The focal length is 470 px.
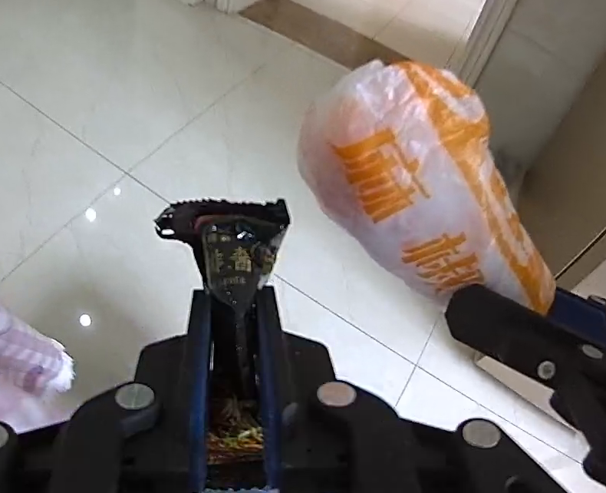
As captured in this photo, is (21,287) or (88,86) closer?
(21,287)

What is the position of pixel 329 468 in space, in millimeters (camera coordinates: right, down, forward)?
(5, 36, 71)

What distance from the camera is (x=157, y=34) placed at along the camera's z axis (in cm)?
135.7

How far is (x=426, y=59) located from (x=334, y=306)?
3.692 ft

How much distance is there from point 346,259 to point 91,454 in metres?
1.005

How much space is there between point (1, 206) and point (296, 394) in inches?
41.32

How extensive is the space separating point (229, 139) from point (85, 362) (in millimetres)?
661

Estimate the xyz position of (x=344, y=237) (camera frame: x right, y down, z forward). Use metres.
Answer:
(0.097, -0.019, 1.090)

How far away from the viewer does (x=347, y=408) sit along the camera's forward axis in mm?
80

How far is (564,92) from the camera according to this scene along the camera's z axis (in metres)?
1.147

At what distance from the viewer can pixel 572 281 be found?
0.724 m

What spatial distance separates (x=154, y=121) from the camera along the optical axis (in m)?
1.143

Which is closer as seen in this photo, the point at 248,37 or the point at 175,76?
the point at 175,76

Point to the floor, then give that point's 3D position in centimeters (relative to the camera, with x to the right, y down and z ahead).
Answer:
[41,70], at (-75.4, -50.3, 115.2)

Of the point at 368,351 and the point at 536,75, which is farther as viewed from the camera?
the point at 536,75

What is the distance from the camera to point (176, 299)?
90.3 cm

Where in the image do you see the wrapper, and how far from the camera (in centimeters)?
(238, 258), 11.5 centimeters

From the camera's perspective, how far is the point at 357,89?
0.132 m

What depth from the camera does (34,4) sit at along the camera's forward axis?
132.5 cm
